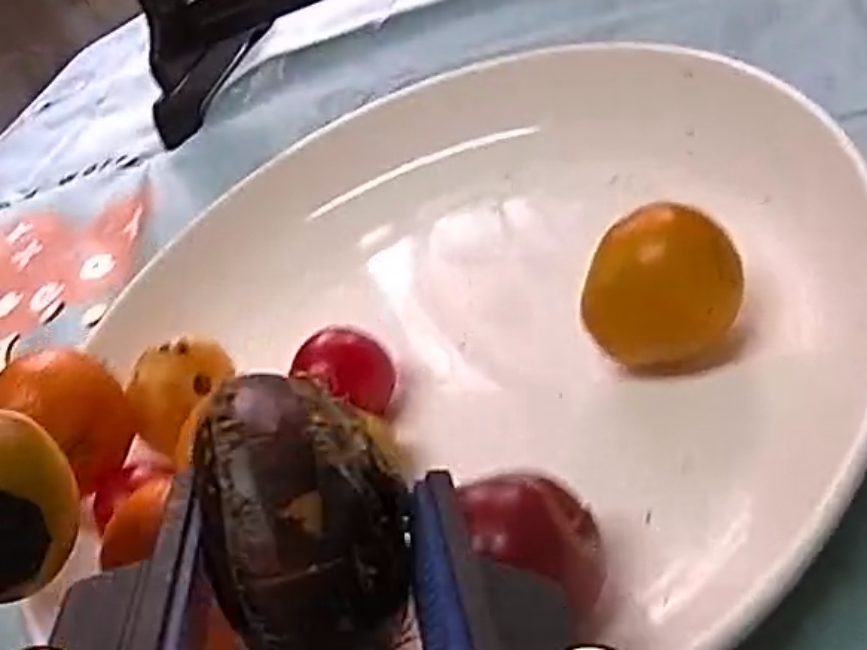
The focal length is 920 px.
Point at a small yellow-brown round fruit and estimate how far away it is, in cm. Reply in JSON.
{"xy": [665, 274], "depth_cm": 20.2}
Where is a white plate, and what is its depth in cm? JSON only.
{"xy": [442, 220], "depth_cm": 31.7}
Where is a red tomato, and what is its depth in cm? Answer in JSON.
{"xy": [342, 362], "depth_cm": 24.8}
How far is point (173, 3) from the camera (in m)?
0.551
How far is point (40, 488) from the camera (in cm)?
17.4
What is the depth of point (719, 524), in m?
0.177
